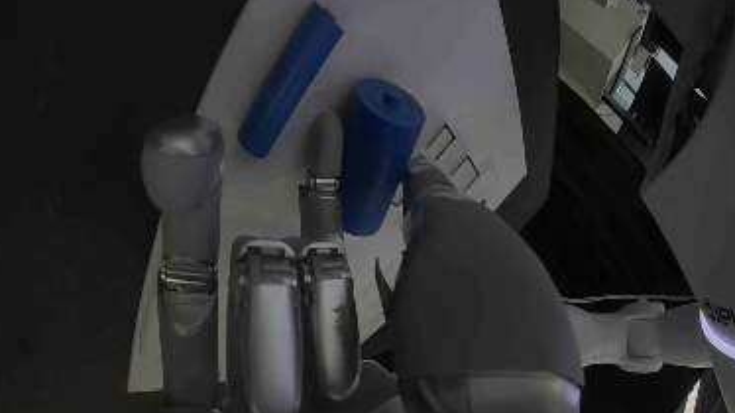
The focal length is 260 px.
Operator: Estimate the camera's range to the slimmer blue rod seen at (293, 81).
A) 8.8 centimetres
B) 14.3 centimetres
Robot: A) 8.8 centimetres
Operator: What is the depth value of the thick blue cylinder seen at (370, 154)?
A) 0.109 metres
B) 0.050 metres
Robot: A) 0.109 metres
